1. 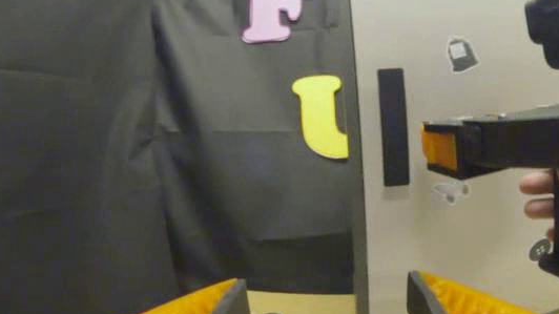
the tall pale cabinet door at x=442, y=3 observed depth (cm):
37
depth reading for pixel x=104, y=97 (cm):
94
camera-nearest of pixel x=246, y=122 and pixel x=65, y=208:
pixel x=65, y=208
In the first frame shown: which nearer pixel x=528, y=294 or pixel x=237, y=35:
pixel x=528, y=294
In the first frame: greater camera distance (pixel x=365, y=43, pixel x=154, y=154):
pixel x=154, y=154
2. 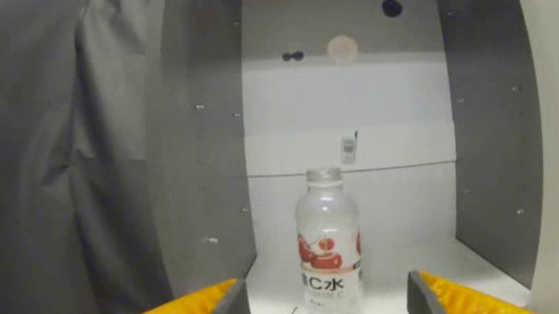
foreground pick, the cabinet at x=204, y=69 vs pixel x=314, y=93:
cabinet at x=204, y=69
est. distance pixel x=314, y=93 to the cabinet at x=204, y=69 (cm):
23
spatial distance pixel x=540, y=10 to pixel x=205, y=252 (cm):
43
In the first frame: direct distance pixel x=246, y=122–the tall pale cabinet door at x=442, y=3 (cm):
85
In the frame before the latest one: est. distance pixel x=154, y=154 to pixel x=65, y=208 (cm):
43
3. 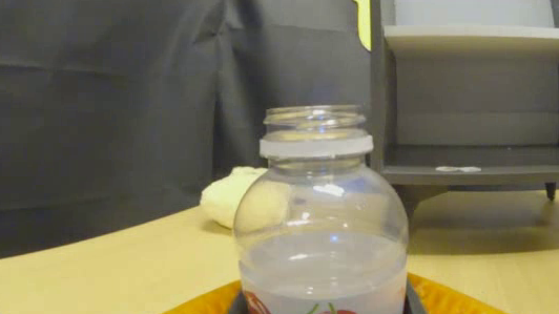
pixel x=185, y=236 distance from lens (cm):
33
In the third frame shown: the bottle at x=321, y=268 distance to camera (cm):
9
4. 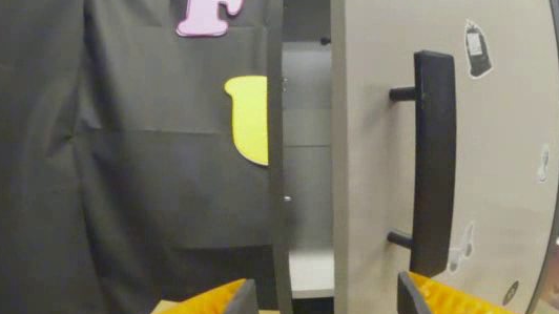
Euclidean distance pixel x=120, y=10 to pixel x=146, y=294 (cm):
64
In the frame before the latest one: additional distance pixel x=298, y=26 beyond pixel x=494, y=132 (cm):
27
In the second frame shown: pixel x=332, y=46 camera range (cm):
55
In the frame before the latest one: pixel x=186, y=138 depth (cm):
62
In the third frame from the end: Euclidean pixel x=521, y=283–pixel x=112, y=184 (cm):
109
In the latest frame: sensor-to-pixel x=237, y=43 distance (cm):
61
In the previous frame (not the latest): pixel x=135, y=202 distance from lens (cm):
56
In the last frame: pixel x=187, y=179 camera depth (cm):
58
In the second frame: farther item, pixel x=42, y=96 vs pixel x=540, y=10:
pixel x=42, y=96
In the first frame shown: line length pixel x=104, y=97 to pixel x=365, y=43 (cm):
86
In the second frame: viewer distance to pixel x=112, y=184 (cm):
101
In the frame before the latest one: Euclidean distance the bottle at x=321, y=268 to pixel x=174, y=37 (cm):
61
